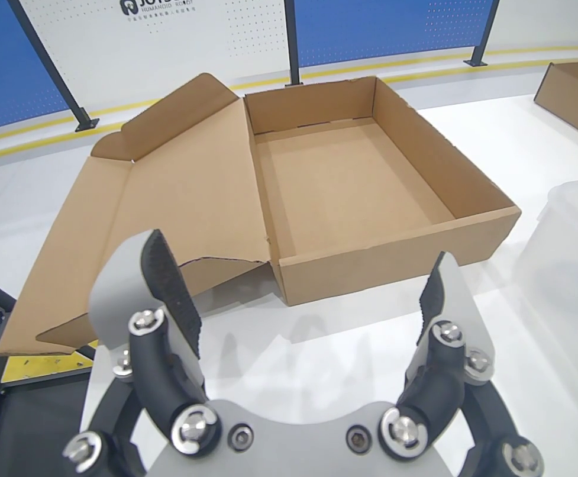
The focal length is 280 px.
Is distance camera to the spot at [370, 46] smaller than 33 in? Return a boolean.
false

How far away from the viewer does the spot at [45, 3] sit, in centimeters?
123.4 cm

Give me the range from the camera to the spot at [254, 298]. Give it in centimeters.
28.1 cm

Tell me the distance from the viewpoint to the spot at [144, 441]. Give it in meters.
0.198 m

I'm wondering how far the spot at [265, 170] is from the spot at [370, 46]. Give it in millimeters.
1887 mm

